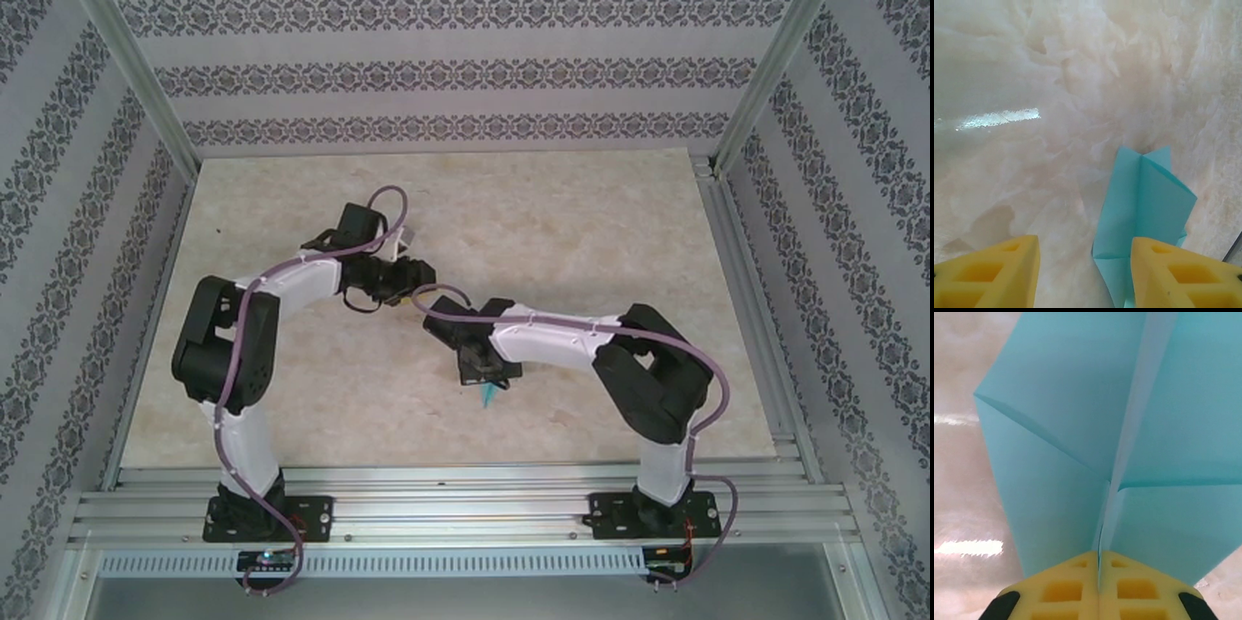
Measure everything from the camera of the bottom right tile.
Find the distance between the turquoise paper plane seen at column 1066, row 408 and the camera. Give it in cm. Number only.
9.4

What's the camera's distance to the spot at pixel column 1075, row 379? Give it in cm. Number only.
9.2

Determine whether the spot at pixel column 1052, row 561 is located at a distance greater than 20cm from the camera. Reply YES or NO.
NO

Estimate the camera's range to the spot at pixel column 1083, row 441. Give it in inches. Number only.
3.8

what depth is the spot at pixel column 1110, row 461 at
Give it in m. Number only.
0.099

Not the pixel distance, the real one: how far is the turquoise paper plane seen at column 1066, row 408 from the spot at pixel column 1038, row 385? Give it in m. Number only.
0.013

